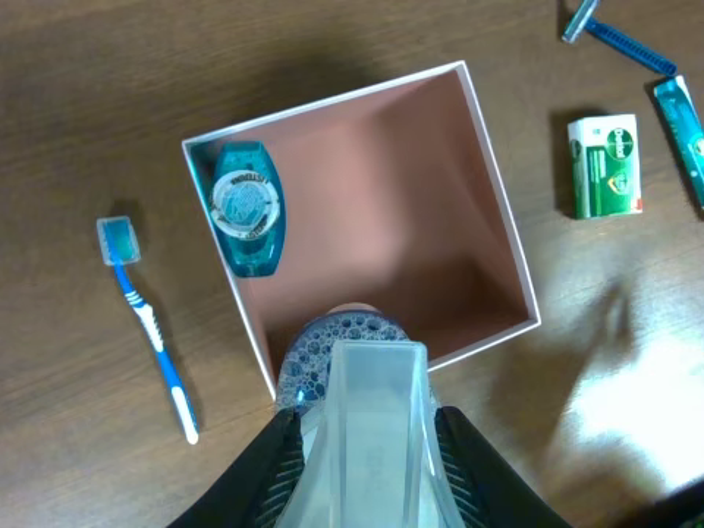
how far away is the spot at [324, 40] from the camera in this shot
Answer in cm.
39.1 cm
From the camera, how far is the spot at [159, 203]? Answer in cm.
38.2 cm
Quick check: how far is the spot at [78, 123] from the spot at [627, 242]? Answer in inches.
19.0 in
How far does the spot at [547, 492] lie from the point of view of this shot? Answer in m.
0.444 m
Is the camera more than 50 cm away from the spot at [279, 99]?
nope
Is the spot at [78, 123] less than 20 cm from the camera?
nope
